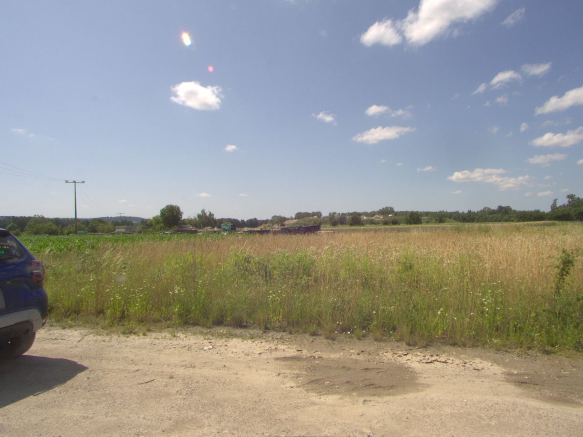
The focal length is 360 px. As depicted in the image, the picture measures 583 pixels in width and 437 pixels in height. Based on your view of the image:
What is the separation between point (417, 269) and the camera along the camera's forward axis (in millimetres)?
5914

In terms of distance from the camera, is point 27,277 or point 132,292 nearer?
point 27,277

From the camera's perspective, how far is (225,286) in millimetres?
7291

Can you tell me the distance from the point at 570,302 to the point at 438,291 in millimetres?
1924

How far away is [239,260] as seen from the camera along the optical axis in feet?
27.5

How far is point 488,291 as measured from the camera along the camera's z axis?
542cm

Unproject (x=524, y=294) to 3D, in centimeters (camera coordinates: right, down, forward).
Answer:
(347, 110, 522)

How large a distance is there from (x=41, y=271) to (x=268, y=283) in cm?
357

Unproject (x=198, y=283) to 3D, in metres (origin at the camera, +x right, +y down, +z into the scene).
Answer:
(-1.68, 1.13, 6.51)

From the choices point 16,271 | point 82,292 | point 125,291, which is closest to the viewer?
point 16,271

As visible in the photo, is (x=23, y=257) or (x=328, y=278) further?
(x=328, y=278)

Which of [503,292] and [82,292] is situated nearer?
[503,292]

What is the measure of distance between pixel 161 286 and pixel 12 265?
3142mm

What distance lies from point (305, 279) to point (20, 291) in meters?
4.19

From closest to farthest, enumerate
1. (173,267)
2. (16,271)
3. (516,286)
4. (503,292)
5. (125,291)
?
(16,271), (503,292), (516,286), (125,291), (173,267)

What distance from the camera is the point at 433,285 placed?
18.1 ft

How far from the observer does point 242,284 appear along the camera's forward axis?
7718mm

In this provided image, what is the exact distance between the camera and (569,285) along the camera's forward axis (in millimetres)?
4680

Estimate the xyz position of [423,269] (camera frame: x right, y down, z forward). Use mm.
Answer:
(2125, 786, 5673)

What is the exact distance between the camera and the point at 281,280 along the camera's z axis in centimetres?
657

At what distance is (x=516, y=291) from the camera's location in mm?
5026

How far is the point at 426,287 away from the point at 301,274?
90.3 inches

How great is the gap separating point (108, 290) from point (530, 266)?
731cm
